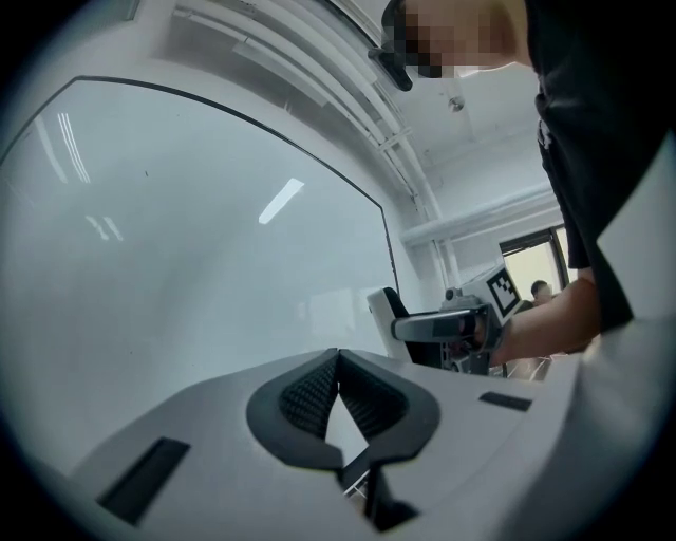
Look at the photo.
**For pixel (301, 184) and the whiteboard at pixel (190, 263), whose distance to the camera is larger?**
pixel (301, 184)

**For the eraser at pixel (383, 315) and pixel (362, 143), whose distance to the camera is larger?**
pixel (362, 143)

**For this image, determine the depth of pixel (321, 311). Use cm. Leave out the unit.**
33.2

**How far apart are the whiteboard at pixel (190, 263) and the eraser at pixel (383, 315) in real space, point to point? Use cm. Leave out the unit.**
26.4

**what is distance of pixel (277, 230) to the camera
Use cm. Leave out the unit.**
29.9

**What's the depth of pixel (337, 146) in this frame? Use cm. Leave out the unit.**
132.8

